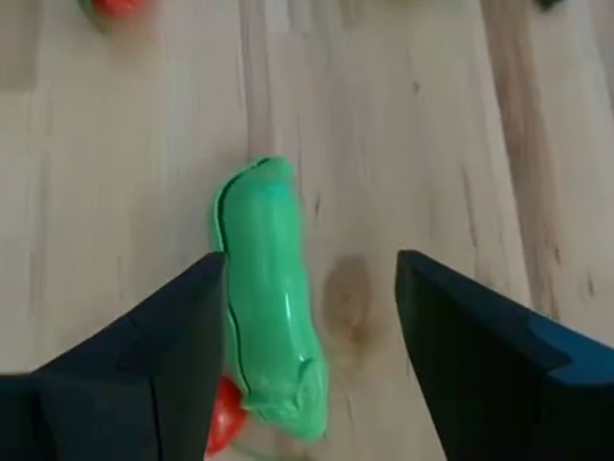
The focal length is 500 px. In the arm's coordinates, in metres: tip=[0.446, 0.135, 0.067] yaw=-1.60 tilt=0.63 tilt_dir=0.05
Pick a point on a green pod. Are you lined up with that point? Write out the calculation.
Green pod: at (270, 291)
Spot straight below the gripper: (313, 292)
Offset right in the picture ≈ -0.014 m
Offset up in the picture ≈ -0.002 m
Picture right, in the arm's axes = (cos(yaw), sin(yaw)) = (cos(-1.60), sin(-1.60)) = (-0.029, -1.000)
Picture up, in the arm's axes = (-sin(yaw), cos(yaw)) = (1.000, -0.029)
Move = offset right · picture right + offset up · picture up = -0.014 · (-0.029, -1.000) + (-0.002) · (1.000, -0.029) = (-0.002, 0.014) m
Target = tip + move = (0.446, 0.135) + (-0.002, 0.014) = (0.444, 0.149) m
Length of the move = √((-0.002)² + 0.014²) = 0.014 m
Lined up (within 0.02 m)? 0.014 < 0.02, so yes
